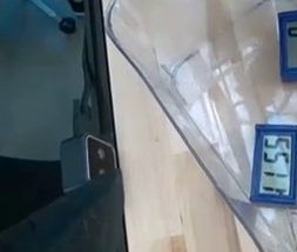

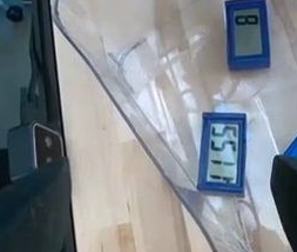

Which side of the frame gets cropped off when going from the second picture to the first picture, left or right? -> right
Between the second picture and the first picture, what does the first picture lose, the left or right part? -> right
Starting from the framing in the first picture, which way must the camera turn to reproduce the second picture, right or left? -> right
